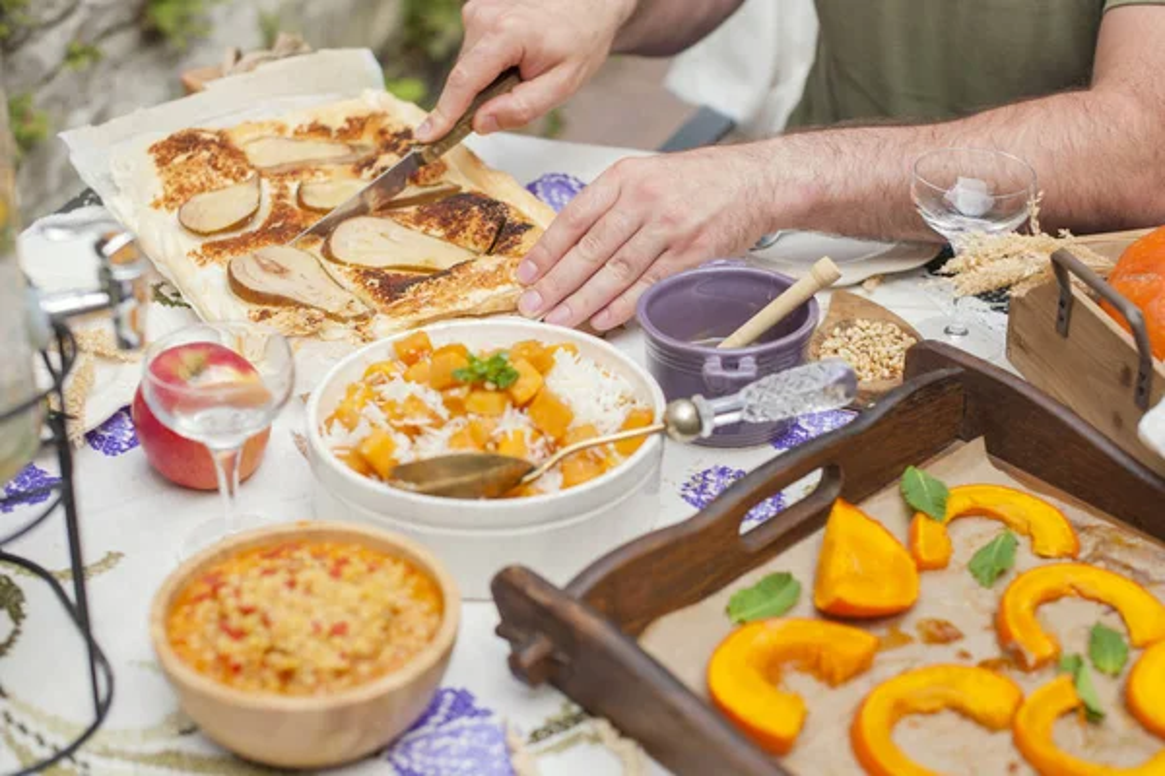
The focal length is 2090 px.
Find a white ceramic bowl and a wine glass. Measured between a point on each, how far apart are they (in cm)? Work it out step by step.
White ceramic bowl: at (509, 520), depth ~ 115.6 cm
Wine glass: at (218, 402), depth ~ 115.6 cm
Gap in the image plane ~ 17.3 cm
Depth gap = 115.6 - 115.6 = 0.0 cm
Straight-line distance = sqrt(gap in the image plane**2 + depth gap**2) = sqrt(17.3**2 + 0.0**2) = 17.3 cm
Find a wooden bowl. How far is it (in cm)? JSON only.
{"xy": [309, 716], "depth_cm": 101.3}
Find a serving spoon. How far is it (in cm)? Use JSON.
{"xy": [676, 425], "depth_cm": 117.6}
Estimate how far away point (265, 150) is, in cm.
169.8
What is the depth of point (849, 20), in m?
1.884
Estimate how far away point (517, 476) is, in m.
1.177
